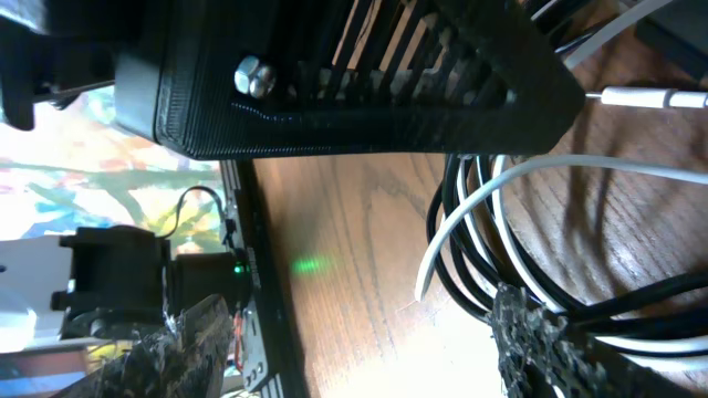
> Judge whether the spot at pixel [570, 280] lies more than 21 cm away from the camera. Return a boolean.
False
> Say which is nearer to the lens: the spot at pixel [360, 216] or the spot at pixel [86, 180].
The spot at pixel [360, 216].
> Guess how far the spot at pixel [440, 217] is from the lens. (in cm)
About 18.1 cm.
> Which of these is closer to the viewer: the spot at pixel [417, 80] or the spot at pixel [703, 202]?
The spot at pixel [417, 80].
